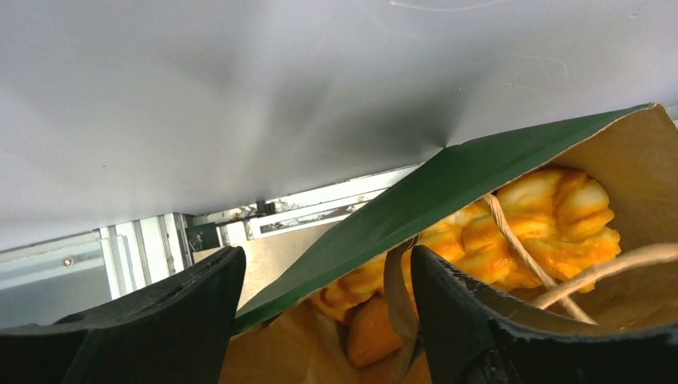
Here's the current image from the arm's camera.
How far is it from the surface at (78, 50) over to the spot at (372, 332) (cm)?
Around 26.1 centimetres
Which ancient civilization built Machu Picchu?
The Inca built Machu Picchu in the 15th century.
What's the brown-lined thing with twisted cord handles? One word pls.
Bag
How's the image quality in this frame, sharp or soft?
It's a bit soft and grainy, but the main objects are still easy to make out.
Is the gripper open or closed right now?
Open, fingers apart
